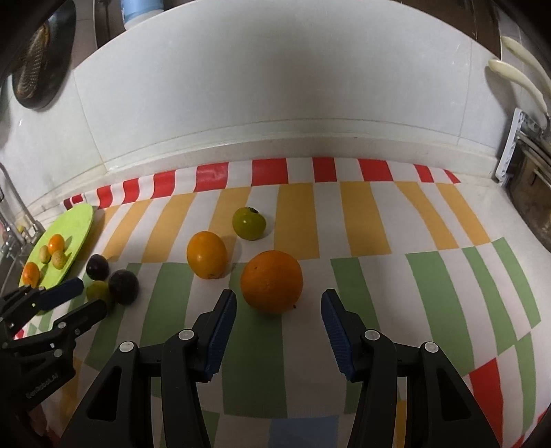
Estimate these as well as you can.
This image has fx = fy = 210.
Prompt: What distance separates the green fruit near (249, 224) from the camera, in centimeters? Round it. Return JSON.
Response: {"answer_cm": 17}

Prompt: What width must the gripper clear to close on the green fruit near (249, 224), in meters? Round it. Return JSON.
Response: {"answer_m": 0.03}

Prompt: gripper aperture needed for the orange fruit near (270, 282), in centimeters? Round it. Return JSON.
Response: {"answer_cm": 4}

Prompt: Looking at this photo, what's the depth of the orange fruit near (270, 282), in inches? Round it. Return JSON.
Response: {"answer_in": 5}

